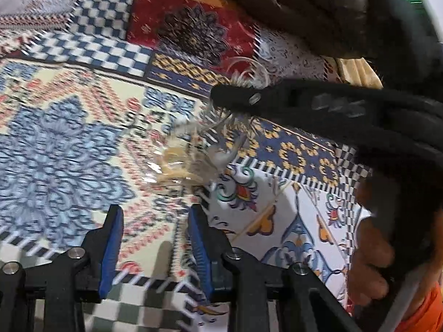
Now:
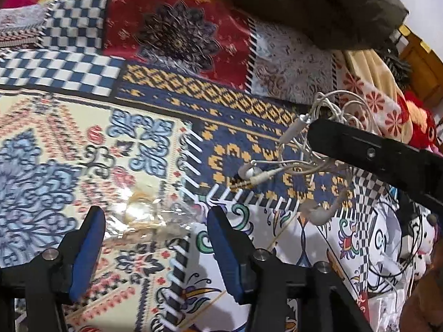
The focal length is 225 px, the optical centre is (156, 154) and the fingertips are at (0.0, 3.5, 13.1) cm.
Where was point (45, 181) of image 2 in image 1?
[92, 137]
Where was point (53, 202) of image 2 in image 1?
[99, 154]
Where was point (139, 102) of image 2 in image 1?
[167, 83]
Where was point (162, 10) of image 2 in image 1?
[182, 12]
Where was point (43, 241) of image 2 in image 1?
[90, 186]
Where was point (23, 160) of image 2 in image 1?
[70, 120]
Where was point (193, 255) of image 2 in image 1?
[213, 201]
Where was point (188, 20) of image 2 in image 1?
[203, 22]
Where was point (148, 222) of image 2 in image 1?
[179, 173]
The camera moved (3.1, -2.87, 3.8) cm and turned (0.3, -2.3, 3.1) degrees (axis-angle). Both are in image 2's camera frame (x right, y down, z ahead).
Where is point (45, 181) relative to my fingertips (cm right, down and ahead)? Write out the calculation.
Match in image 1: (92, 137)
Lens distortion: too large to triangulate
Depth by eye ≈ 14.0 cm
Right of the camera ≈ -7.6 cm
Down from the camera ≈ 1.8 cm
Offset = (right, down, depth) - fingertips = (-7.6, 1.8, 14.0) - (0.0, 3.5, 13.1) = (-7.6, -1.7, 0.9) cm
If I closed now, would that point be between the fingertips? no
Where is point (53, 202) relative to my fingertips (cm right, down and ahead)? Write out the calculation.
Match in image 1: (99, 154)
Lens distortion: too large to triangulate
Depth by eye ≈ 13.4 cm
Right of the camera ≈ -6.8 cm
Down from the camera ≈ 3.2 cm
Offset = (right, down, depth) - fingertips = (-6.8, 3.2, 13.4) - (0.0, 3.5, 13.1) = (-6.8, -0.3, 0.3) cm
If I closed now, would that point be between the fingertips? no
